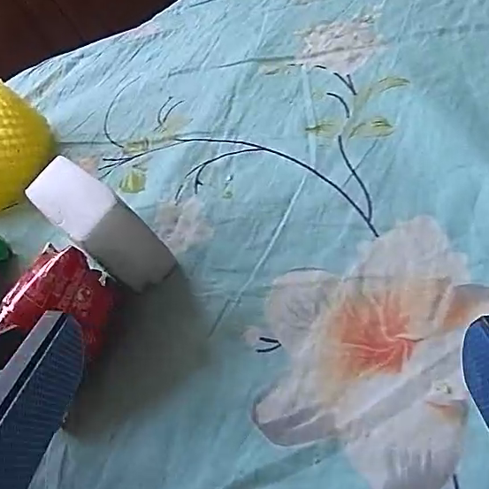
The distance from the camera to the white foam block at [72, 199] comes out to 24.2 cm.
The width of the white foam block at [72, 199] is 2.7 cm.
